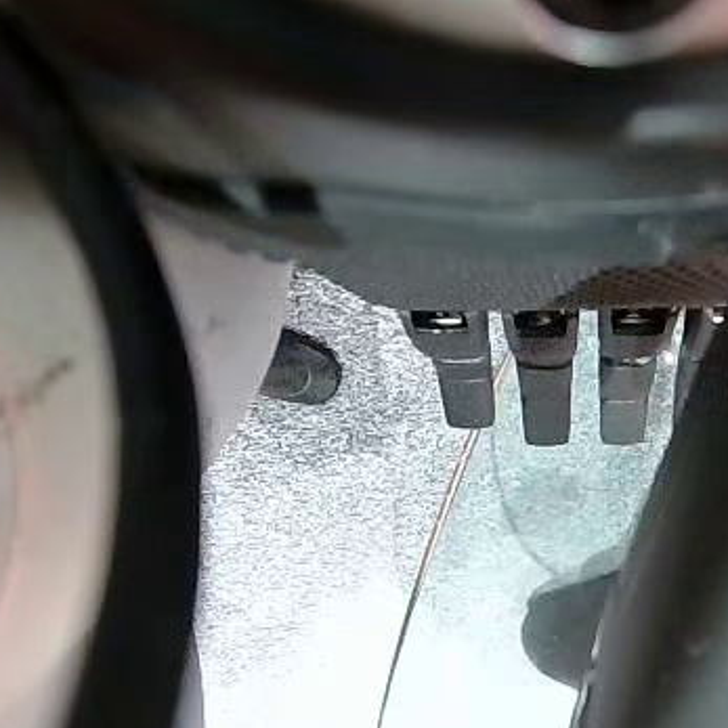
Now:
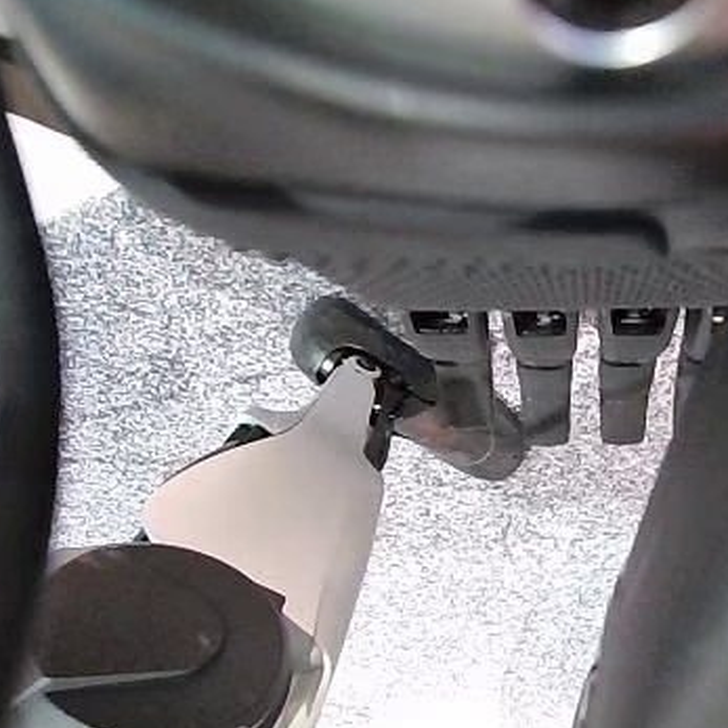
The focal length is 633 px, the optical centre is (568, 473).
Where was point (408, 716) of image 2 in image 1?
[328, 625]
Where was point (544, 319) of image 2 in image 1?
on the gripper
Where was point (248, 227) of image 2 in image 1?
on the gripper
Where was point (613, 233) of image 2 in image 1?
on the gripper
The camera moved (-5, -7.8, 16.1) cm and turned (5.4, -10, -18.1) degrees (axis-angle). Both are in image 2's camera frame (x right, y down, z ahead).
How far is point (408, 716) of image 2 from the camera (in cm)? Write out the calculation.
In image 1: (328, 625)
Lens distortion: small
Without the rotation = (328, 625) rotated by (-5.4, 10, 18.1) degrees = (400, 615)
Shift in y = 615 - 716 = -101 px
Pixels from centre = 615 - 473 = 142 px
Depth = (focal length * move down - pixels from centre * move ahead) / shift = (633 * (-7.8) - 142 * 16.1) / (-101) = (-4937.4 - 2286.2) / (-101) = -7223.6 / (-101) = 71.5 cm
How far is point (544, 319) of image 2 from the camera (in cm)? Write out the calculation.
In image 1: it moves with the camera, so can't triangulate
Depth ≈ 13.4 cm
